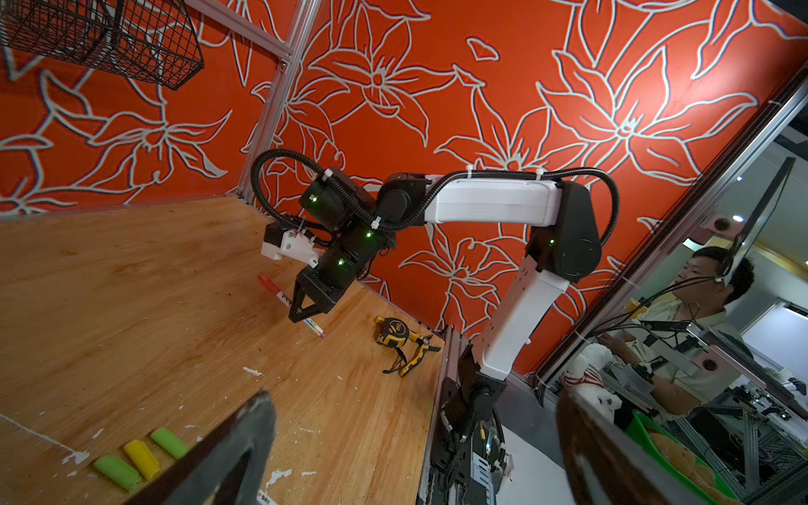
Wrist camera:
* **side shift to align with the yellow cap at x=136, y=449:** 0.278 m to the left.
* **Vertical direction from the tool axis to the yellow cap at x=136, y=449 in wrist view:** Down.
* **the yellow cap at x=136, y=449 distance along gripper axis:** 0.112 m.
